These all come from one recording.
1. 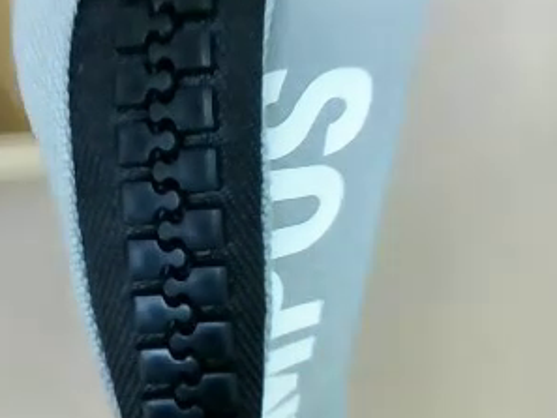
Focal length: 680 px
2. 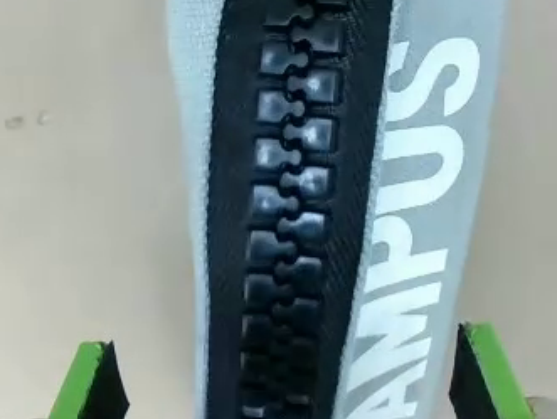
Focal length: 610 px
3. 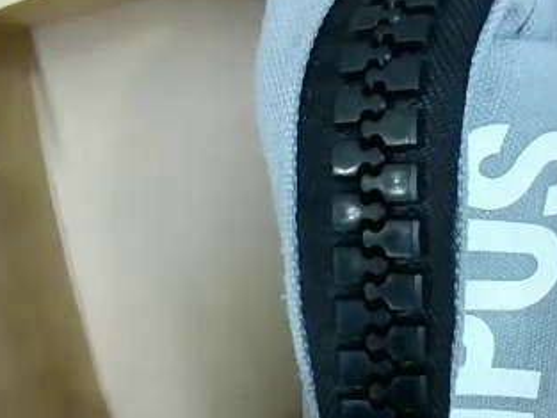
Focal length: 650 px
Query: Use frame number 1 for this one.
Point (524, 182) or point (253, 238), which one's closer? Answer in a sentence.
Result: It's point (253, 238).
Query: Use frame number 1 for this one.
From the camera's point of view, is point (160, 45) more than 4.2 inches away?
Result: No
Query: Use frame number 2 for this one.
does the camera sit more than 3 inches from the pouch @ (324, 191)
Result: Yes
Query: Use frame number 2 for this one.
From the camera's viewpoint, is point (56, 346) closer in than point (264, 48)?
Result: No
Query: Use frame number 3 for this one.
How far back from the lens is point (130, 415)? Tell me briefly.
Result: About 9.0 inches.
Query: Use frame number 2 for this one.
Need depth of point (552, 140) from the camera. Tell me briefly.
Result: Somewhere near 6.8 inches.
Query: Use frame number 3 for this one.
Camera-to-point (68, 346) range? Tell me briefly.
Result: Roughly 8.1 inches.
